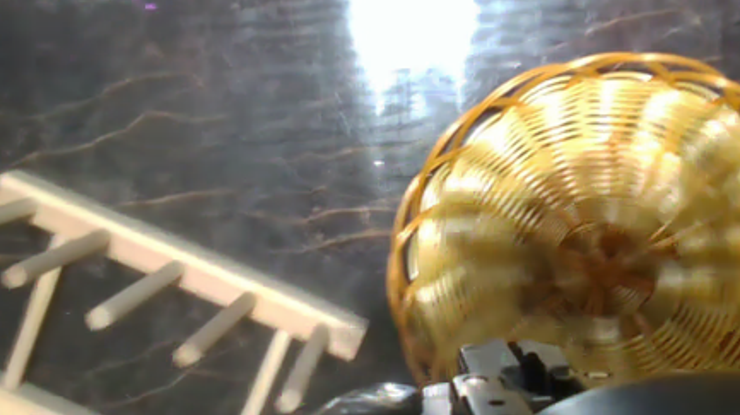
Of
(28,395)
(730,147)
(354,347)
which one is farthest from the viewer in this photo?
(28,395)

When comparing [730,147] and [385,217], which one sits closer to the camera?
[730,147]

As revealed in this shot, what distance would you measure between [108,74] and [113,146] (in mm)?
39

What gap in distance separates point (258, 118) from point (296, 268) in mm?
84

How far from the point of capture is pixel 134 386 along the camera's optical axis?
1.456 ft

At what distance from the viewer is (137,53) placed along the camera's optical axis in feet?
1.362

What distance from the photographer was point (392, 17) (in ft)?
1.315

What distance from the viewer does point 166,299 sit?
434mm

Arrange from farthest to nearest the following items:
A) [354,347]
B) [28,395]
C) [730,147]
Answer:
[28,395] > [354,347] > [730,147]

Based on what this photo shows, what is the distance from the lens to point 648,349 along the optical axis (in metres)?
0.398

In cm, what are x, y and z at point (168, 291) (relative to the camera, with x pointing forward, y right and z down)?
(43.3, -11.2, 4.7)

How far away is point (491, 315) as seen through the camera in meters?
0.398

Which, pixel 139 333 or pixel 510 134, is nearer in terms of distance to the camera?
pixel 510 134

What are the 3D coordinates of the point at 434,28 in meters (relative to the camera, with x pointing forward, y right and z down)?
(0.400, 0.034, -0.093)

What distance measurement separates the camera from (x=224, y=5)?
1.336 ft

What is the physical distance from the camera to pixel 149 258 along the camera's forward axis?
1.366 ft

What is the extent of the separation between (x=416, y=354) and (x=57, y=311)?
20.4 centimetres

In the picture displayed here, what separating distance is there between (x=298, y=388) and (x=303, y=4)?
199mm

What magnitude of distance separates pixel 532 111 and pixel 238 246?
0.570ft

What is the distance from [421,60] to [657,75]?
0.120m

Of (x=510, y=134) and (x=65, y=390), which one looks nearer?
(x=510, y=134)

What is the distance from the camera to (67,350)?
44.4 centimetres

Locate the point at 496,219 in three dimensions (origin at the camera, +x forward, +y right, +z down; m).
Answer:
(0.399, 0.065, 0.006)
